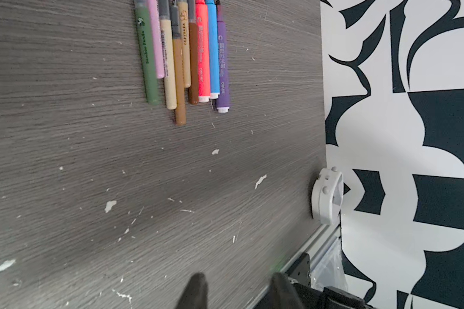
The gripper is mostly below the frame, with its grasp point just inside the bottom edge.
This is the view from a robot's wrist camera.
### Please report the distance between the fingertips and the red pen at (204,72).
approximately 24.5cm

